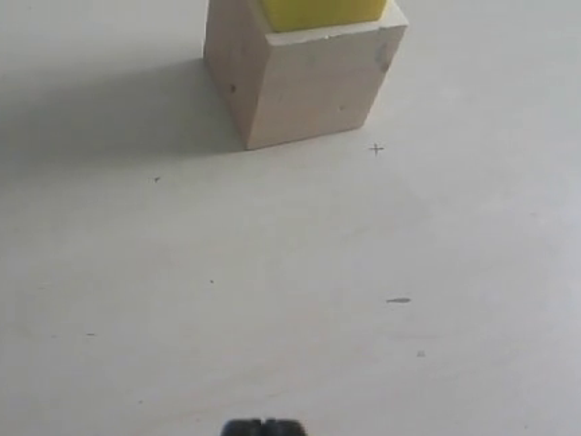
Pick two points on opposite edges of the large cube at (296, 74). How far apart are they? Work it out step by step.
Real span ≈ 10.5 cm
Opposite edges: (211, 74), (385, 74)
Span in the image = 385 - 211 = 174 px
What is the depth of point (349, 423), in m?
0.322
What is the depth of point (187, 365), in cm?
32.3
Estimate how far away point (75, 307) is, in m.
0.328
